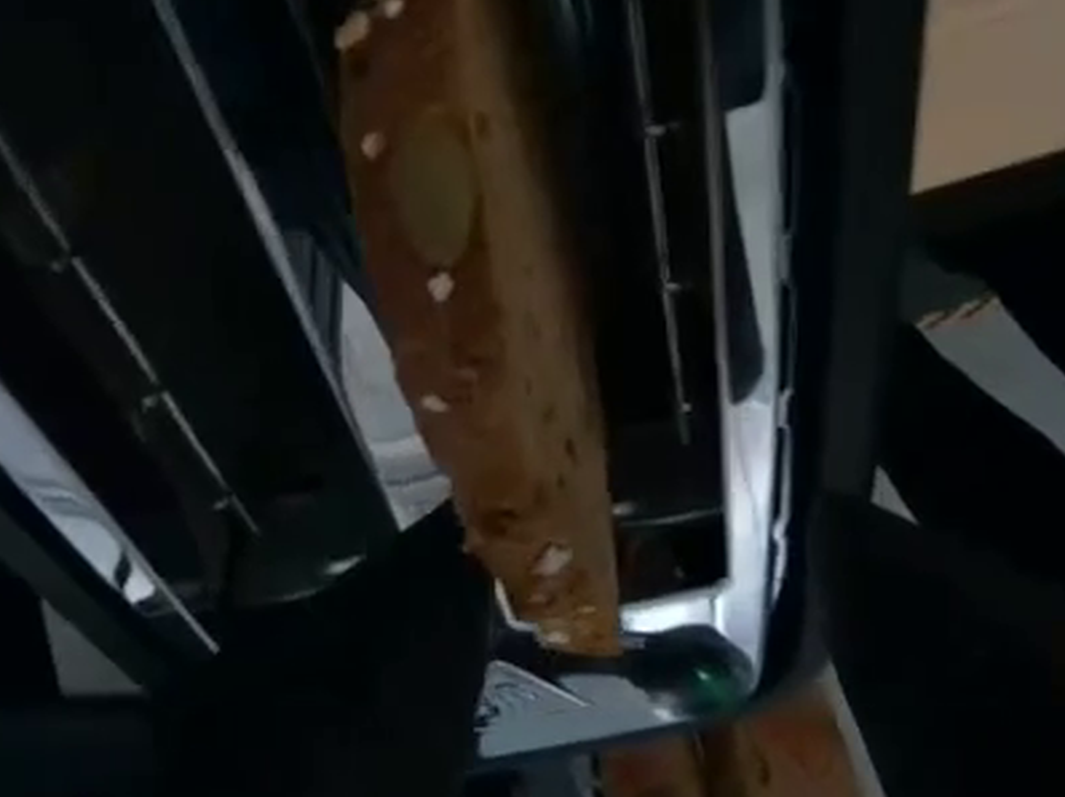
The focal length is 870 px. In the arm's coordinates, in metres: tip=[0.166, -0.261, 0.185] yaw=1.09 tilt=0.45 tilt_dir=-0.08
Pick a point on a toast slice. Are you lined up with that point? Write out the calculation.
Toast slice: at (477, 295)
Going straight down, the gripper lands at: (628, 410)
Gap right in the picture ≈ -0.020 m
Gap up in the picture ≈ 0.043 m
Picture right, in the arm's axes = (cos(yaw), sin(yaw)) = (cos(1.09), sin(1.09)) = (0.462, 0.887)
Picture up, in the arm's axes = (-sin(yaw), cos(yaw)) = (-0.887, 0.462)
Move = gap right × picture right + gap up × picture up = -0.020 × (0.462, 0.887) + 0.043 × (-0.887, 0.462) = (-0.047, 0.002) m
New position = tip + move = (0.166, -0.261) + (-0.047, 0.002) = (0.119, -0.259) m
Distance to move = √((-0.047)² + 0.002²) = 0.047 m
Lined up (within 0.02 m)? 0.047 ≥ 0.02, so no
